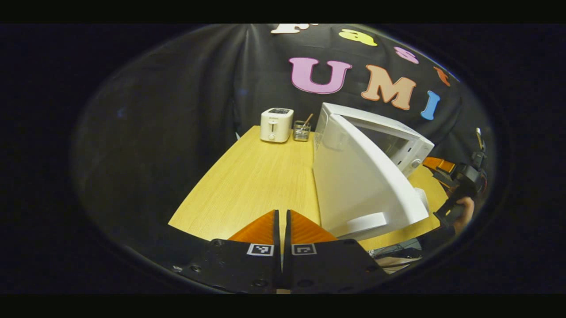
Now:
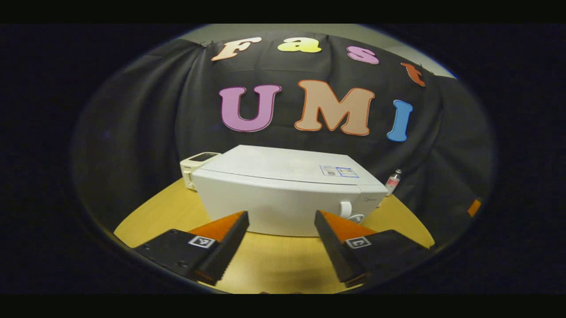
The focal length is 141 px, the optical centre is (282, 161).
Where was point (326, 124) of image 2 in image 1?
[383, 97]
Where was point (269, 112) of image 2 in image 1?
[340, 81]
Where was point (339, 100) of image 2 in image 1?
[393, 83]
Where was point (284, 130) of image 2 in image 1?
[350, 96]
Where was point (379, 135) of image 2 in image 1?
[415, 112]
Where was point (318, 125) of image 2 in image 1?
[377, 97]
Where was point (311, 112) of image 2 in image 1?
[374, 87]
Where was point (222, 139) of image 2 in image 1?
[288, 99]
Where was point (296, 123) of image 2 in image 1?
[362, 93]
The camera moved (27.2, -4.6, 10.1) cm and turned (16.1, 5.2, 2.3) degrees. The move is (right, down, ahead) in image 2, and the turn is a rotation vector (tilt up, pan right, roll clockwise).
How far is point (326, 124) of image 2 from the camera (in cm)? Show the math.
In image 1: (383, 97)
Lens distortion: too large to triangulate
Depth: about 56.9 cm
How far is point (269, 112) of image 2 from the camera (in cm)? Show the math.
In image 1: (340, 81)
Lens distortion: too large to triangulate
Depth: about 57.8 cm
